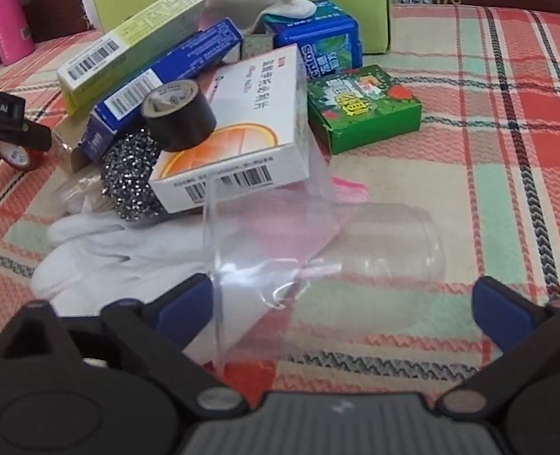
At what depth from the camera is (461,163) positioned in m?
0.210

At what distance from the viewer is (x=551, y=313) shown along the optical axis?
0.079 m

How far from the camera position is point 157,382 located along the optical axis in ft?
0.223

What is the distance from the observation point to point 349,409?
5.7 cm

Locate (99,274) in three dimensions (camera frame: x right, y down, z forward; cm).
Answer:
(-8.6, 2.4, 18.4)

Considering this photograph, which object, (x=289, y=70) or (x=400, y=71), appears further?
(x=400, y=71)

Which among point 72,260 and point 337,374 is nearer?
point 337,374

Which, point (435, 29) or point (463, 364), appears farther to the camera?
point (435, 29)

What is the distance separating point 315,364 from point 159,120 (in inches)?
4.51

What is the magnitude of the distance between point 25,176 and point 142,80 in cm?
15.5

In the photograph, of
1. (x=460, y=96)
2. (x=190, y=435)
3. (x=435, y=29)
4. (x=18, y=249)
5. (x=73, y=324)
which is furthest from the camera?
(x=435, y=29)

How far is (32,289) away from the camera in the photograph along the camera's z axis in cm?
18.4

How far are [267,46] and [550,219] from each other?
0.197 metres

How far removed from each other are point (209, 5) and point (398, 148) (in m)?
0.178

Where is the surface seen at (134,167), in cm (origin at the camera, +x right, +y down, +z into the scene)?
(-7.0, -2.7, 18.8)

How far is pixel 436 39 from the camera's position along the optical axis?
30.8 cm

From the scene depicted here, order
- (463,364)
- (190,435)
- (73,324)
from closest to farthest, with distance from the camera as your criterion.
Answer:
(190,435) → (73,324) → (463,364)

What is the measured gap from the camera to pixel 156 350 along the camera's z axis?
7.5 centimetres

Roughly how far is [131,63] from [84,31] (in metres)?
0.403

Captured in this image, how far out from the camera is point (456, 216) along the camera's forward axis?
18.7 cm

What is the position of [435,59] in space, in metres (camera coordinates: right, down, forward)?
(0.118, -0.128, 0.286)

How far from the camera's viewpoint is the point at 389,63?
292mm

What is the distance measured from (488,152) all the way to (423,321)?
0.385 feet
